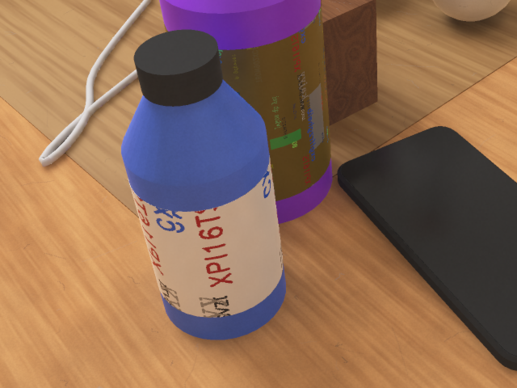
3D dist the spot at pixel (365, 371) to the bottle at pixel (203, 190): 0.103 m
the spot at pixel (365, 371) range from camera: 0.330 m
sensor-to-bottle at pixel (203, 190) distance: 0.294 m
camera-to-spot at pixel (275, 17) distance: 0.328 m
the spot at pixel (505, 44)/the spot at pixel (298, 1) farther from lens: the spot at pixel (505, 44)
